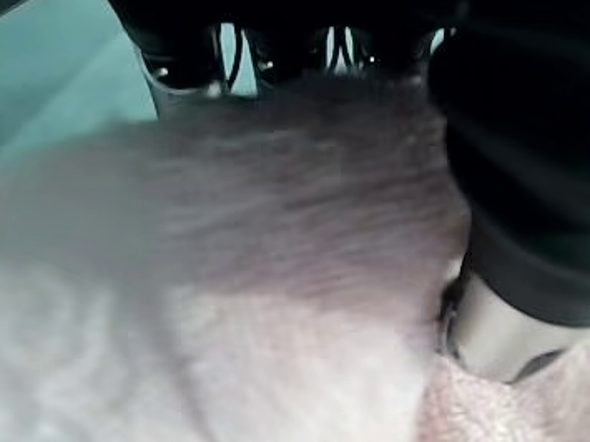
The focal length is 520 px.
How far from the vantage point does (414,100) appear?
136 millimetres

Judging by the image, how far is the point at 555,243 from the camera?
0.067m

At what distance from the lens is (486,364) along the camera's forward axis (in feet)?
0.286

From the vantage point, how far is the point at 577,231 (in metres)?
0.064

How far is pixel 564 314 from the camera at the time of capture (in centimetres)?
7.9

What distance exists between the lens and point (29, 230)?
17.7 cm

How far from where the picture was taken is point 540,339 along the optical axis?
0.082 metres

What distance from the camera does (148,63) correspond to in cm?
13.3

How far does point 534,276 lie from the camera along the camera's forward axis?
75 mm
